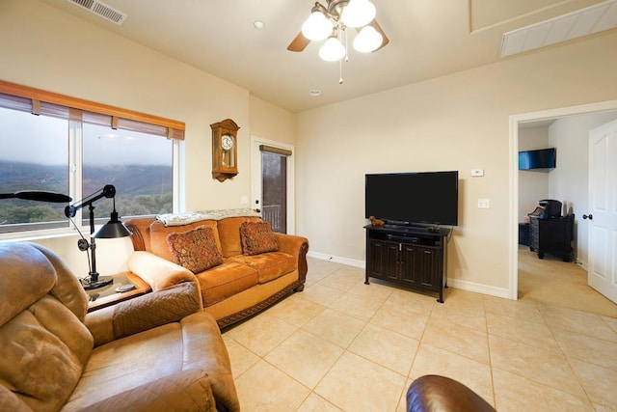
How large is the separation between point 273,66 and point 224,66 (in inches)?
23.8

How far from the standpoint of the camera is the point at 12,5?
1.80 m

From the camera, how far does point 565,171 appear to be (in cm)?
437

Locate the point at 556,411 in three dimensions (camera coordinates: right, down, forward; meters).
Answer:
(1.43, 1.18, 1.37)

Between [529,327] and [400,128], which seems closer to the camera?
[529,327]

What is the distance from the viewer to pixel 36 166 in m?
2.03

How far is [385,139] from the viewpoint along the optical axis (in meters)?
3.60

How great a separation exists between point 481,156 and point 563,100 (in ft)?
2.80

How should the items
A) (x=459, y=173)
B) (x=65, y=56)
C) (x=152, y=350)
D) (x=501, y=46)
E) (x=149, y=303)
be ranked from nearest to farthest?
(x=152, y=350), (x=149, y=303), (x=65, y=56), (x=501, y=46), (x=459, y=173)

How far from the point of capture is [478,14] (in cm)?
203

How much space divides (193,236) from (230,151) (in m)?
1.43

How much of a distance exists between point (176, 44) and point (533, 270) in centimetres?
573

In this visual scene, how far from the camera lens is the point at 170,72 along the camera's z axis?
2729 millimetres

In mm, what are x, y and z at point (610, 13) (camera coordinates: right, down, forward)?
(2495, -1592, 1953)

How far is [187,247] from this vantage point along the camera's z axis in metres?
2.24

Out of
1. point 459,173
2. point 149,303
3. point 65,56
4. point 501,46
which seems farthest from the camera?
point 459,173

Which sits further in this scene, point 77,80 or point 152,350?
point 77,80

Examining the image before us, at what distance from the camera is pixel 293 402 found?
4.75 ft

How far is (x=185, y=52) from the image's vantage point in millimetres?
2621

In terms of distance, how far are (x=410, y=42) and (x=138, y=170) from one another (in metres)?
3.23

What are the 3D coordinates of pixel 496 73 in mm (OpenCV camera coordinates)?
(2203, -1552, 2779)

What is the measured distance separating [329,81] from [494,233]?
286 cm

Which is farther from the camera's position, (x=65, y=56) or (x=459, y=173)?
(x=459, y=173)
